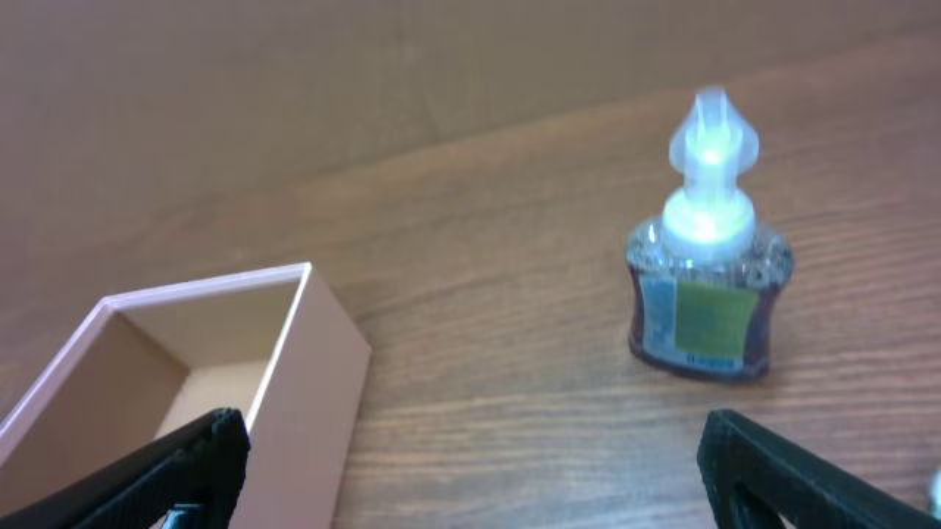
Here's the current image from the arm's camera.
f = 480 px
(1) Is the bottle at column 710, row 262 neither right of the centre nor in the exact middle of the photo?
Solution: no
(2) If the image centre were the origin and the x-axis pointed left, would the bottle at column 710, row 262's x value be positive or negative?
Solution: negative
